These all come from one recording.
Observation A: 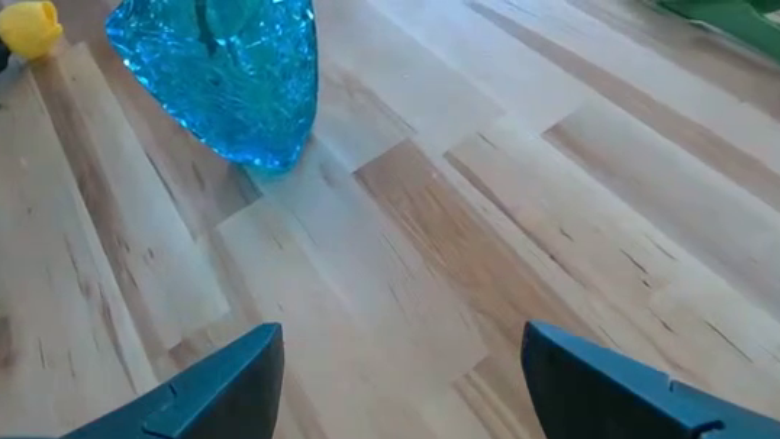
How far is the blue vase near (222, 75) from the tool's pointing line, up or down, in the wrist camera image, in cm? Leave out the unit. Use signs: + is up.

6

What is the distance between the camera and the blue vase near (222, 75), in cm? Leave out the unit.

20

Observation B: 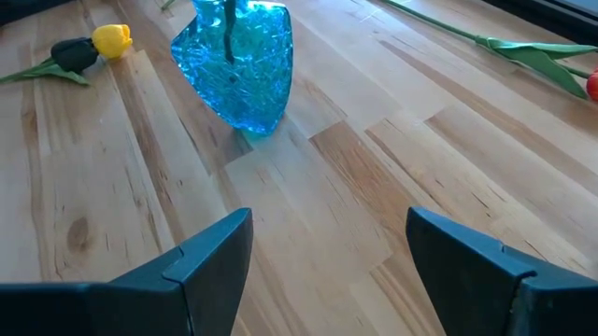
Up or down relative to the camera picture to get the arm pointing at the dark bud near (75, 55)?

up

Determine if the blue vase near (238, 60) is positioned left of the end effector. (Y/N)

Y

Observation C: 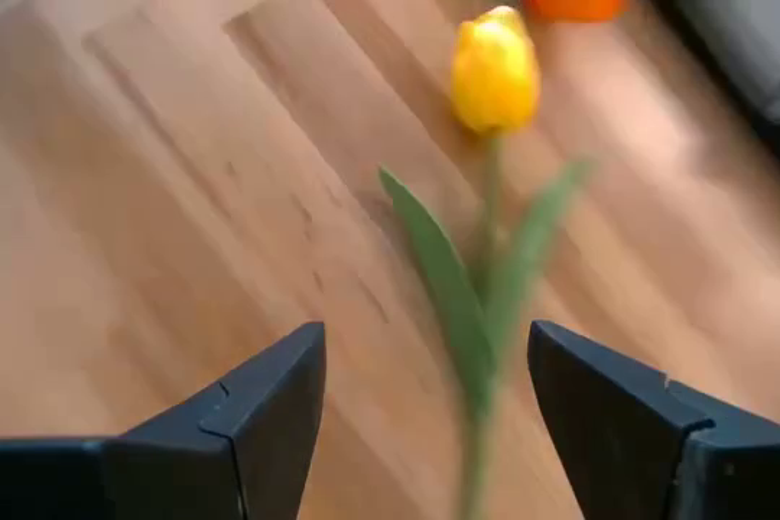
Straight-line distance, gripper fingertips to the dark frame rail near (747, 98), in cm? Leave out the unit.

24

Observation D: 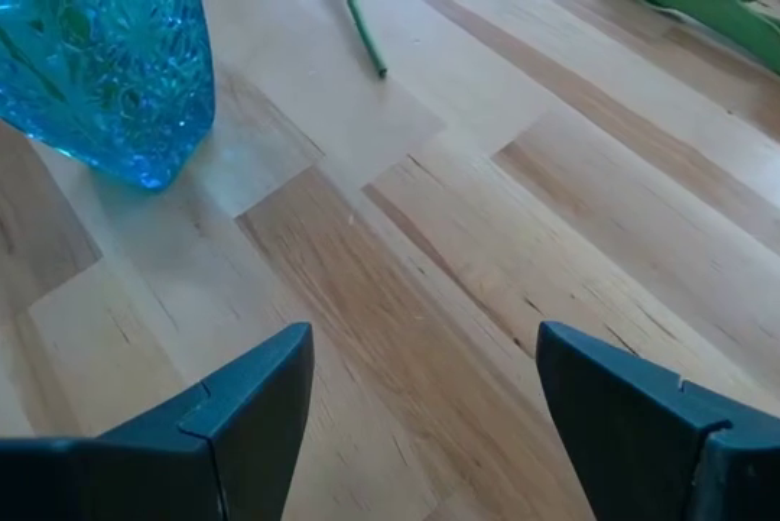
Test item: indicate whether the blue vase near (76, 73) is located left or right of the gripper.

left

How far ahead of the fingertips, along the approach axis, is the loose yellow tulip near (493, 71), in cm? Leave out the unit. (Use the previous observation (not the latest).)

10

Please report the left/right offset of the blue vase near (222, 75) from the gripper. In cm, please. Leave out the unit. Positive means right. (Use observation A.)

-7

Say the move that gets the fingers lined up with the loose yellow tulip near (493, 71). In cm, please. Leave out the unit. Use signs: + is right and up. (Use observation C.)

[3, 6]

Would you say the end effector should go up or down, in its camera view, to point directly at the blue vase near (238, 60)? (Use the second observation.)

up

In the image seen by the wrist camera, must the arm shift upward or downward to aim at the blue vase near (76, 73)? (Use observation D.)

up

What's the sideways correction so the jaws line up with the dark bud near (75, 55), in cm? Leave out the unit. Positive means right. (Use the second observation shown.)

-28

